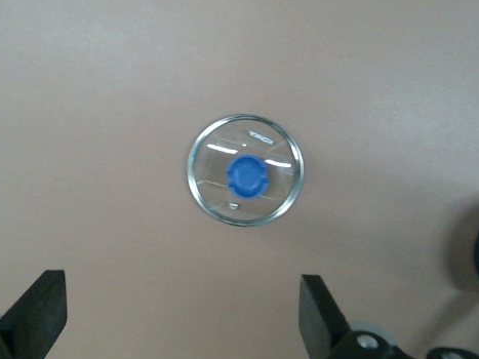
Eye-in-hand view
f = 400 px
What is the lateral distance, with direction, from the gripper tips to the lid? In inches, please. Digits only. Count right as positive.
2.4

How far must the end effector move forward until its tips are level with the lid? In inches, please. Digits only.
15.3

